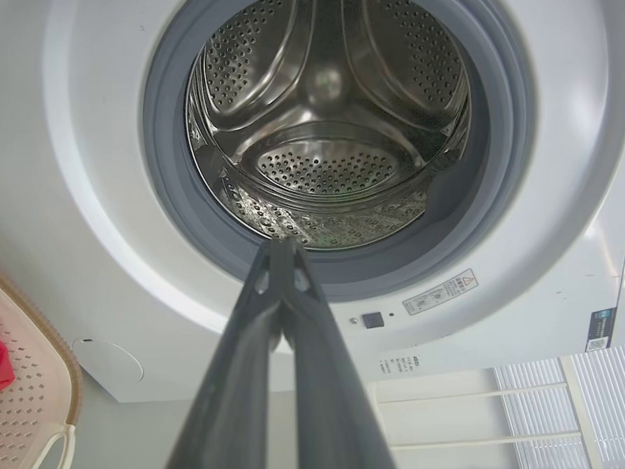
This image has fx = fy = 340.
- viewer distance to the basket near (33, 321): 35 cm
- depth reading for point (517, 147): 30 cm
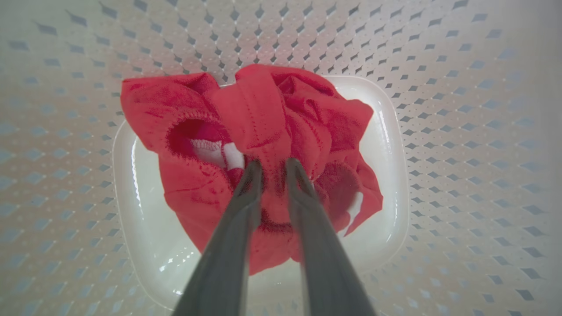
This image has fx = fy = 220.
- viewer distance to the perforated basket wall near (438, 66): 15 cm
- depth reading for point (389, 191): 22 cm
